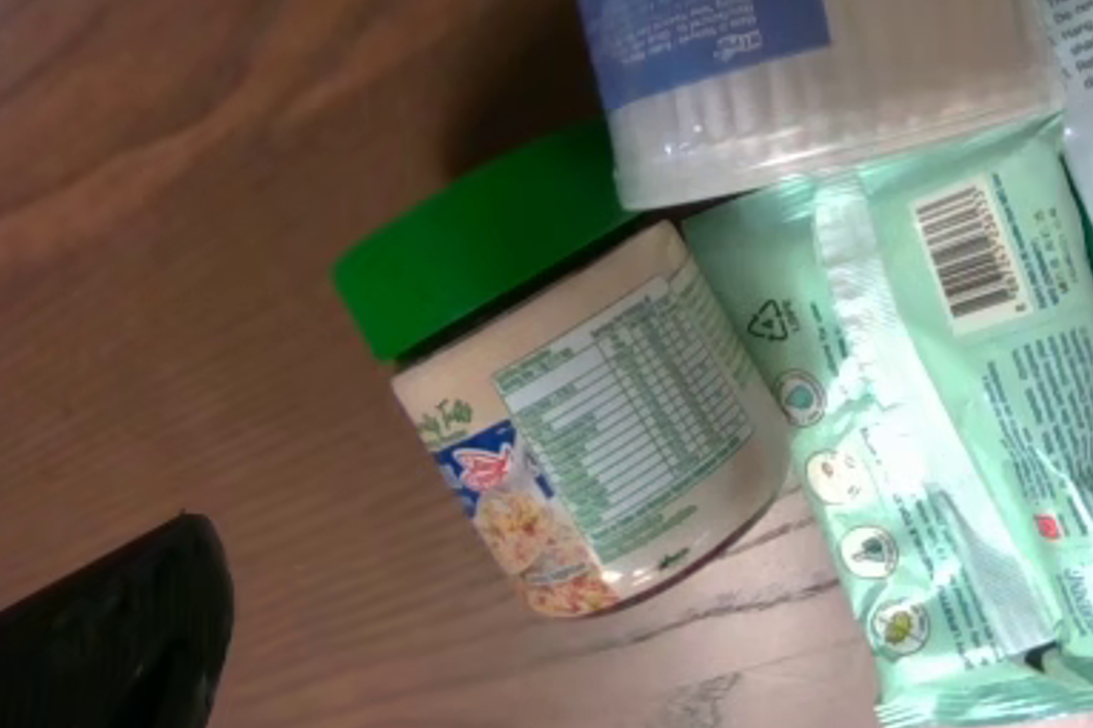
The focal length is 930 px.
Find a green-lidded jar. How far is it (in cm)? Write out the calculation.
Pixel: (580, 386)
Edges: (459, 180), (685, 570)
Apparent size = √((685 - 459)² + (570 - 180)²) = 451 px
Actual size ≈ 8.1 cm
Distance from the camera = focal length · actual size / apparent size = 930 · 8.1 / 451 = 16.7 cm
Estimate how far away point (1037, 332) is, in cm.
18.2
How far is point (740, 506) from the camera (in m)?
0.17
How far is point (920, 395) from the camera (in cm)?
18.9
